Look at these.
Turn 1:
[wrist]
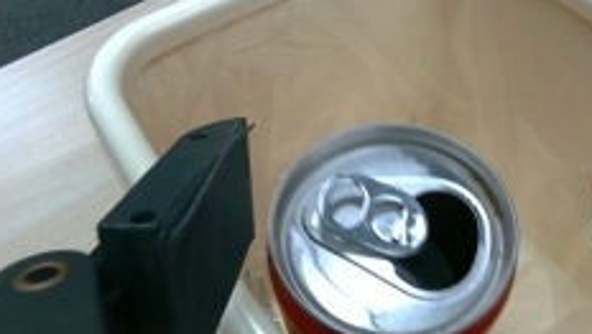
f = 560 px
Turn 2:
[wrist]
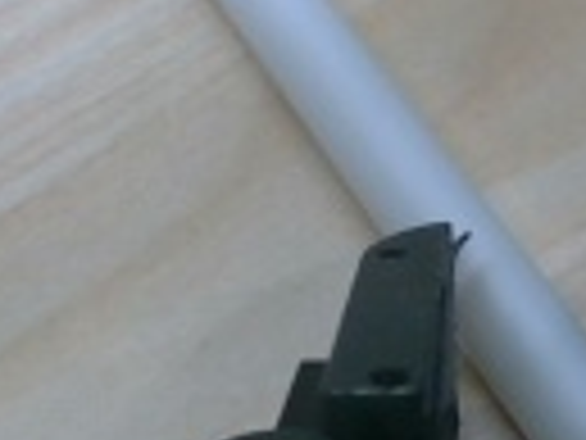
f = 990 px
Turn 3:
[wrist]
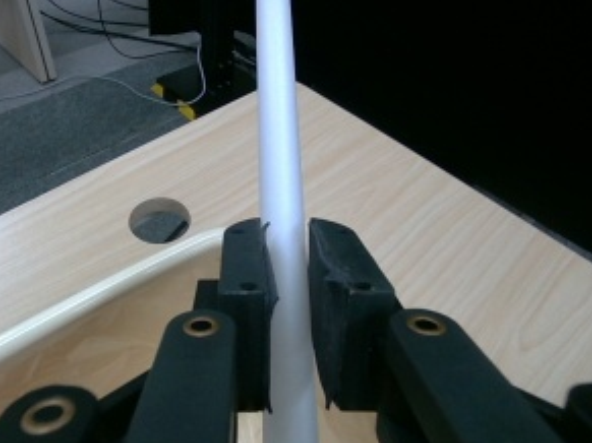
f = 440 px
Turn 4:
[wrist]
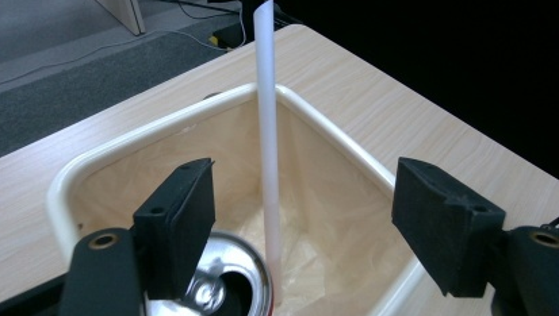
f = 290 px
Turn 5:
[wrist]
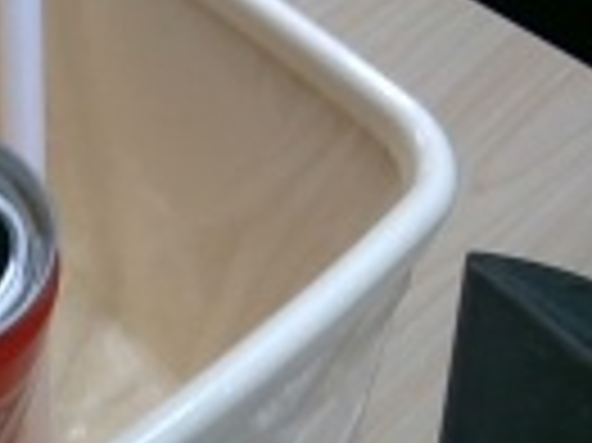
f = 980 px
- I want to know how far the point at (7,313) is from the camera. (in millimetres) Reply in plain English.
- The point at (7,313) has a depth from the camera of 158 mm.
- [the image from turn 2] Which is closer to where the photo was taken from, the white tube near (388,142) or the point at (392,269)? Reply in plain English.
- When the white tube near (388,142) and the point at (392,269) are compared by distance to the camera, the closer is the point at (392,269).
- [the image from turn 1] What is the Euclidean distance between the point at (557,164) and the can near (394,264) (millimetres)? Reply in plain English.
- The point at (557,164) and the can near (394,264) sit about 139 mm from each other.
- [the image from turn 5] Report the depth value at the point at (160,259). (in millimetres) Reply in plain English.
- The estimated depth of the point at (160,259) from the camera is 304 mm.
